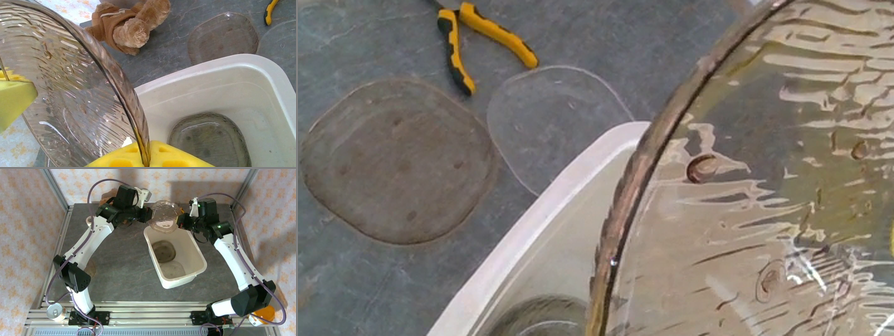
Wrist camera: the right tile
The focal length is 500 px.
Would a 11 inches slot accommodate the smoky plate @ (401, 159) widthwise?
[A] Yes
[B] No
[A] Yes

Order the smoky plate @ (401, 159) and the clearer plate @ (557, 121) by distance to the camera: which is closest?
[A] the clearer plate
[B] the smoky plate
[B] the smoky plate

